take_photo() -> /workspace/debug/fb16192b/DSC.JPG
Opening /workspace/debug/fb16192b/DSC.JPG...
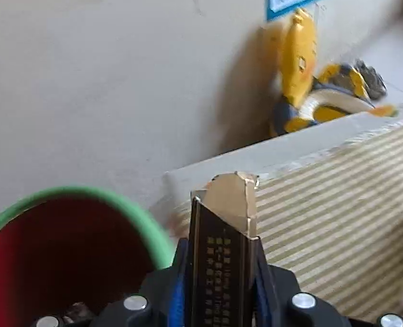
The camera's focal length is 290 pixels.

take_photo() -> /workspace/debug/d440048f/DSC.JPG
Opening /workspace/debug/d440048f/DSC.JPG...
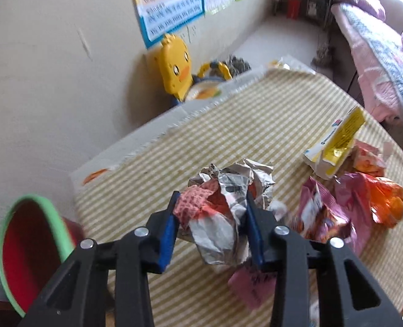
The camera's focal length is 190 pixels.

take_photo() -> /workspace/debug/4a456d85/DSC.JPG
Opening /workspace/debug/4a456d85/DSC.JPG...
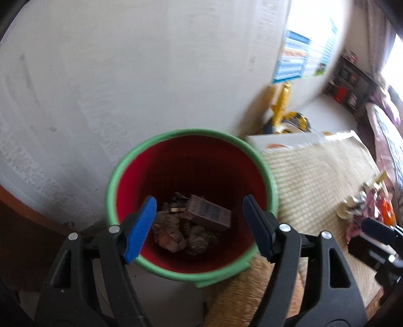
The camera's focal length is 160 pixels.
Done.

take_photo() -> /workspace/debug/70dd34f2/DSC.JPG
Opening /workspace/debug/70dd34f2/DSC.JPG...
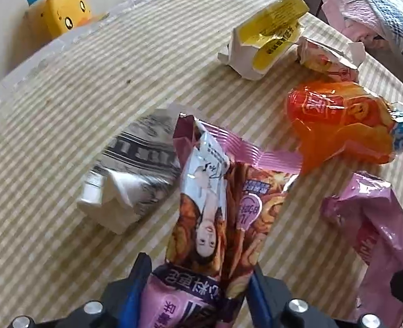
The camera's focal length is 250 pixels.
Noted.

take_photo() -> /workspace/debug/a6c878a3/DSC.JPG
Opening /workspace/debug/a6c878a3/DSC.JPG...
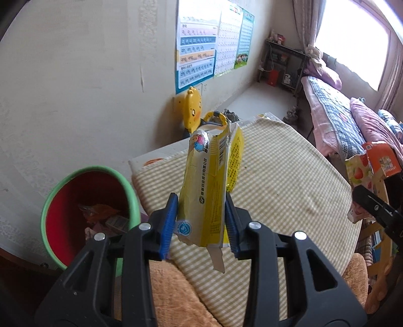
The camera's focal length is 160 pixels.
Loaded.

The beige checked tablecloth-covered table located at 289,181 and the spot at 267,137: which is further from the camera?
the spot at 267,137

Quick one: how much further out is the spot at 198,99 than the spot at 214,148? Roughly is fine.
638 mm

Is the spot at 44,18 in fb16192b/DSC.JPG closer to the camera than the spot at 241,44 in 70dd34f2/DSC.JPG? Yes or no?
no

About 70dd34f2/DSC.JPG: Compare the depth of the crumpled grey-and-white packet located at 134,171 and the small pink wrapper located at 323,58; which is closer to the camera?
the crumpled grey-and-white packet

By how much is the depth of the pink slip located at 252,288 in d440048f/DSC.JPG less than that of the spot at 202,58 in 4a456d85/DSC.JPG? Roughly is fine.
169 mm

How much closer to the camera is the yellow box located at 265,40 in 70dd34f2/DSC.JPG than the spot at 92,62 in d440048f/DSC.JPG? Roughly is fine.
172 mm

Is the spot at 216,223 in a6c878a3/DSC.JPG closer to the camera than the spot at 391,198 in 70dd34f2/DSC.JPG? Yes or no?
yes

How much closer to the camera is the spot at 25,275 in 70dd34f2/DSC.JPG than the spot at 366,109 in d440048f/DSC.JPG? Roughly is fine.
232 mm

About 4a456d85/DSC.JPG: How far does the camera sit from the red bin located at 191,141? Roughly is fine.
290 mm

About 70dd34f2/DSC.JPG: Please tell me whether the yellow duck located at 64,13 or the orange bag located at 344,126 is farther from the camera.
the yellow duck

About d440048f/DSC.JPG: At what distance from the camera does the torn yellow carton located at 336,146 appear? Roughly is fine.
201 mm

